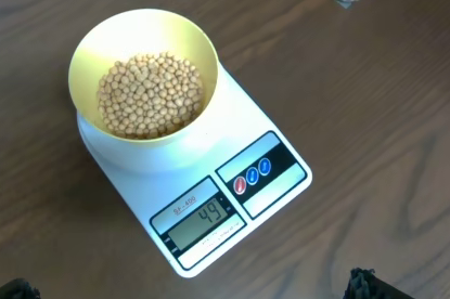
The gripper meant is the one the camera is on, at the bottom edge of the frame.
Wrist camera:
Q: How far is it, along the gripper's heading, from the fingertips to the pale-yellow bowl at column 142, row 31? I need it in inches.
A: 10.2
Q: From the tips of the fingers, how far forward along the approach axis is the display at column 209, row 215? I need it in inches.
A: 7.5
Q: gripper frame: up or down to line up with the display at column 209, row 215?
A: down
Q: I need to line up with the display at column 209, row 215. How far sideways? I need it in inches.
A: right: 0.6
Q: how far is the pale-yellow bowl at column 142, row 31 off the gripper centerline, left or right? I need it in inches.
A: left: 1.7
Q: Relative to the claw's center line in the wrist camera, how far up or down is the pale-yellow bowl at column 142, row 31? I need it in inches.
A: up: 1.9
